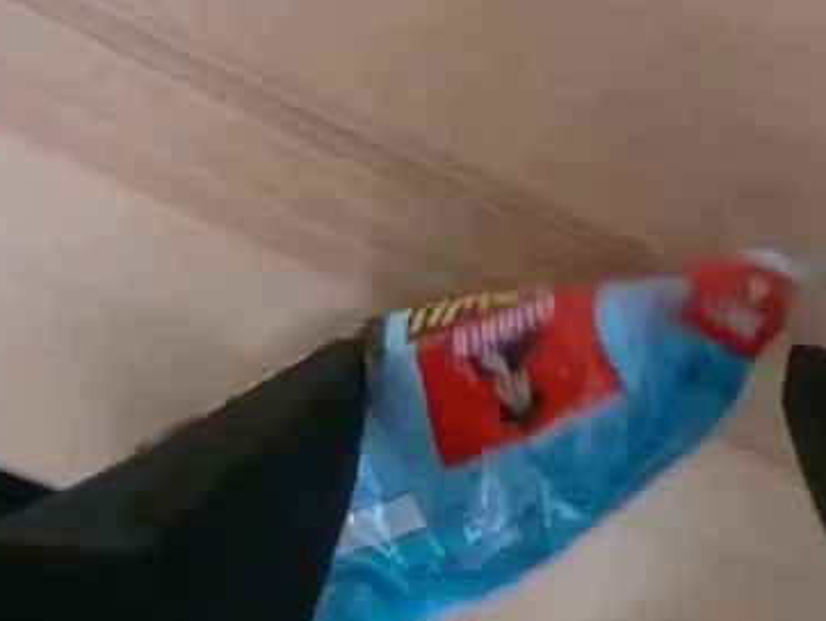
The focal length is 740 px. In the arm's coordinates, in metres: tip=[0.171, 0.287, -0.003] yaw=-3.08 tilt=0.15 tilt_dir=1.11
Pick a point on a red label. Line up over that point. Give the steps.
Red label: pixel (541, 407)
Spot straight below the gripper: (584, 365)
Error right in the image ≈ -0.006 m
Error up in the image ≈ 0.004 m
Image right, in the arm's axes = (cos(yaw), sin(yaw)) = (cos(-3.08), sin(-3.08)) = (-0.998, -0.062)
Image up, in the arm's axes = (-sin(yaw), cos(yaw)) = (0.062, -0.998)
Move = error right × image right + error up × image up = -0.006 × (-0.998, -0.062) + 0.004 × (0.062, -0.998) = (0.006, -0.004) m
New position = tip + move = (0.171, 0.287) + (0.006, -0.004) = (0.177, 0.283) m
Length of the move = √(0.006² + (-0.004)²) = 0.007 m
Lined up before the move (within 0.02 m)? 0.007 < 0.02, so yes
